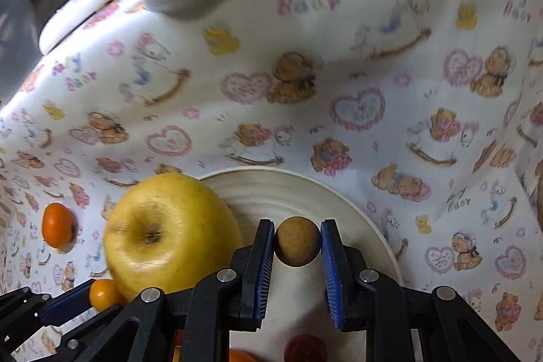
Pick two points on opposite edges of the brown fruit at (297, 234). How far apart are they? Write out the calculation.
Real size ~ 2.4 cm
Edge pixels: (297, 216), (297, 267)
Apparent size = 267 - 216 = 51 px
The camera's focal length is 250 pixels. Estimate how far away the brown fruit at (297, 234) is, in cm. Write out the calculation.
Distance from the camera = focal length * real size / apparent size = 250 * 2.4 / 51 = 11.8 cm
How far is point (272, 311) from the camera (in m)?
0.14
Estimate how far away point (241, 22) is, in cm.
10.0
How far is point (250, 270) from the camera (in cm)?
8.2
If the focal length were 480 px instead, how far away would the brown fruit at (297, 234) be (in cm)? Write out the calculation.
Distance from the camera = focal length * real size / apparent size = 480 * 2.4 / 51 = 22.6 cm
